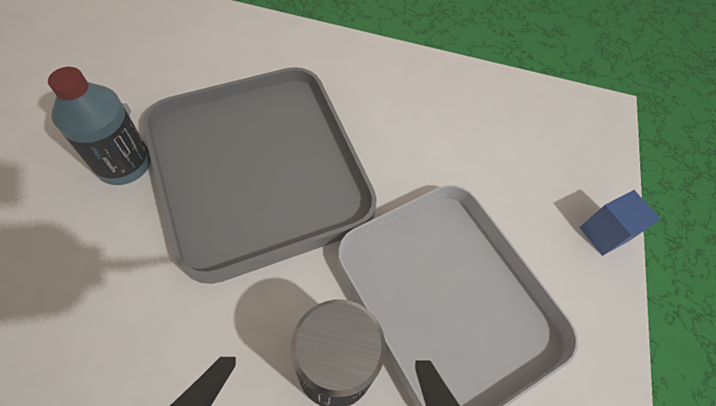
Measure how far the can at x=337, y=352 and the bottle at x=98, y=128 are from each other. A rough figure will do. Answer: 320mm.
How far back from the lens is the tray at x=456, y=299? A rough figure will do. Answer: 487mm.
how far away is the block at x=619, y=222 from the camera in this shot
A rough figure will do. Answer: 484mm.
Check the photo: how much farther is the spot at pixel x=466, y=113 than the can at x=337, y=352? A rough figure will do. Answer: 267mm.
Depth to the bottle at x=98, y=128, please. A rough figure will do. Answer: 449mm.
Q: distance between the tray at x=456, y=299 and the spot at pixel x=512, y=336? A rough figure will do. Answer: 67mm.
Please compute the straight-line distance between the spot at pixel x=164, y=332 and the block at x=619, y=222. A rough figure will do. Answer: 484mm.
How far does the spot at pixel x=629, y=29 sit from the spot at pixel x=466, y=113? A rough figure will do. Answer: 1528mm.
